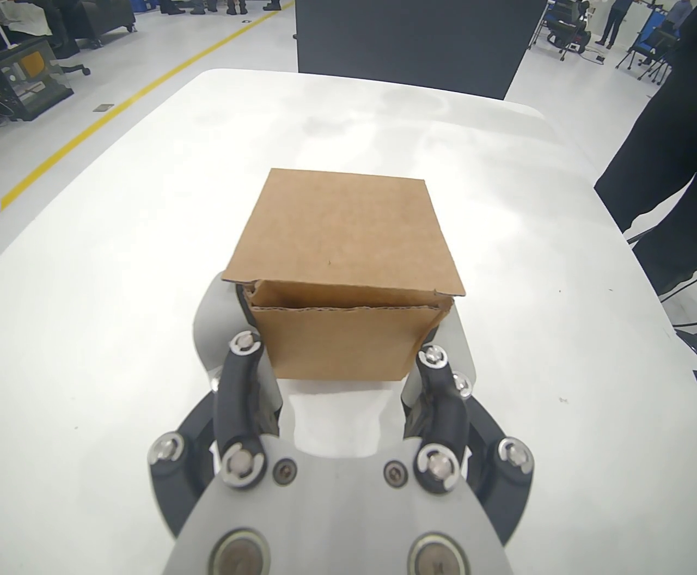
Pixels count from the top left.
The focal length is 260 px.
Looking through the camera, the black panel located at [403, 44] is about 31.0 in away.
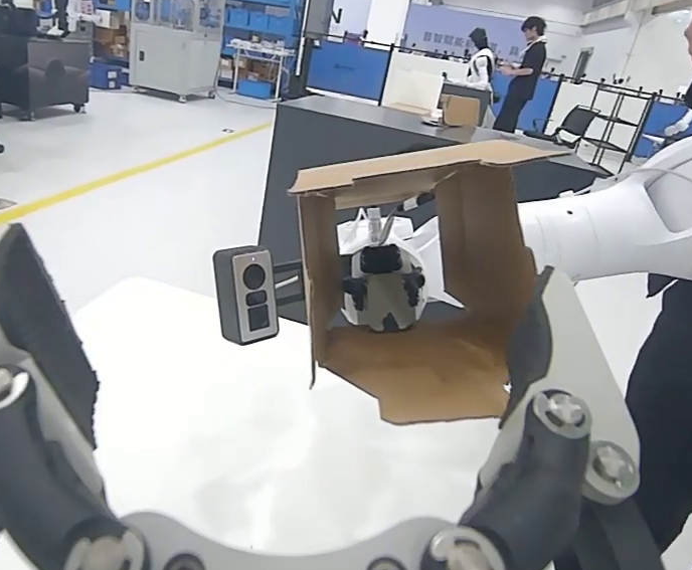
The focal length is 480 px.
Looking through the camera, the spot at [576, 87] is about 244.6 in away.
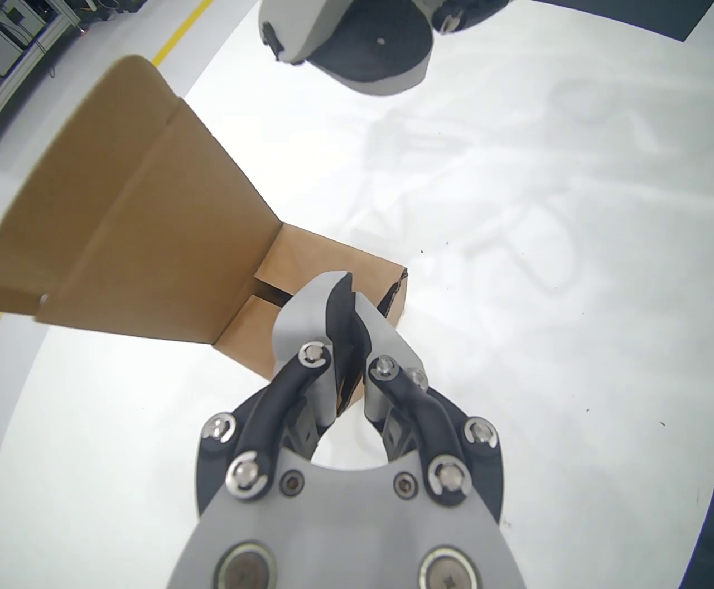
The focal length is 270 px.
Looking through the camera, the carton located at [323, 263] is about 5.6 in away.
